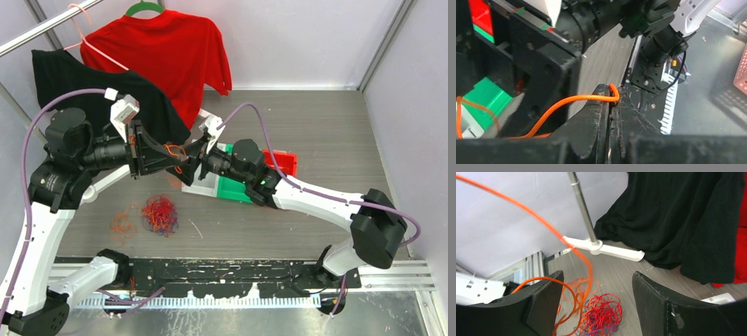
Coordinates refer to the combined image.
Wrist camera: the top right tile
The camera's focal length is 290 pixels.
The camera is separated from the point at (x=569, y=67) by 18.2 centimeters.
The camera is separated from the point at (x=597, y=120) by 9.5 centimeters.
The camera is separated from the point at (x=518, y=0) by 20.2 centimeters.
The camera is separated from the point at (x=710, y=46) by 81.3 centimeters.
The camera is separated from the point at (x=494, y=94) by 53.0 centimeters.
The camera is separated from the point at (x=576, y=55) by 18.4 centimeters.
